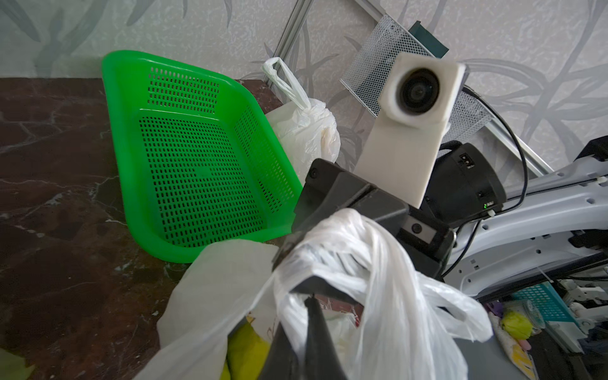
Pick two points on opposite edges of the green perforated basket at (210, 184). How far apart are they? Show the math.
Real size: about 26.9 cm
Opposite edges: (117, 162), (275, 136)
Size in the image = sqrt((275 - 117)^2 + (162 - 136)^2) = 160 px
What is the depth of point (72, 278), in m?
0.247
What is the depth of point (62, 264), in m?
0.249
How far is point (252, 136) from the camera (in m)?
0.487
